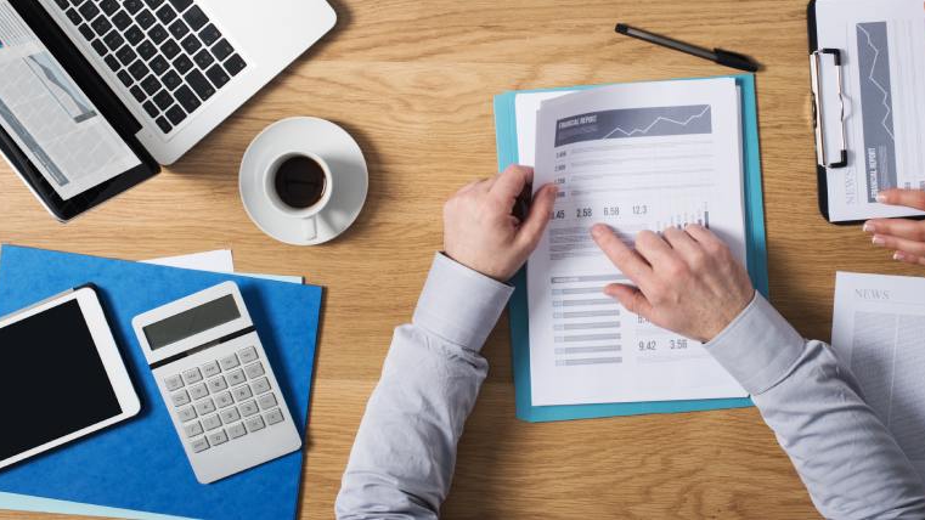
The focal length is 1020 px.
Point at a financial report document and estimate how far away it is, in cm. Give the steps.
Location: (625, 195)
Edges: (598, 401), (652, 83)
Span in the image = sqrt((652 - 598)^2 + (401 - 83)^2) = 323 px
Physical span ≈ 30.6 cm
Depth = focal length * physical span / span in the image = 1020 * 30.6 / 323 = 96.6 cm
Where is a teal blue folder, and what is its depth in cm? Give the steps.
Location: (519, 281)
Edges: (531, 419), (753, 77)
Span in the image = sqrt((753 - 531)^2 + (419 - 77)^2) = 408 px
Physical span ≈ 38.8 cm
Depth = focal length * physical span / span in the image = 1020 * 38.8 / 408 = 97.0 cm
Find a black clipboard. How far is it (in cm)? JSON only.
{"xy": [817, 108], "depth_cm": 96.4}
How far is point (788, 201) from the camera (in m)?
0.973
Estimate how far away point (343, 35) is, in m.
0.993
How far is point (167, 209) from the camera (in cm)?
99.9
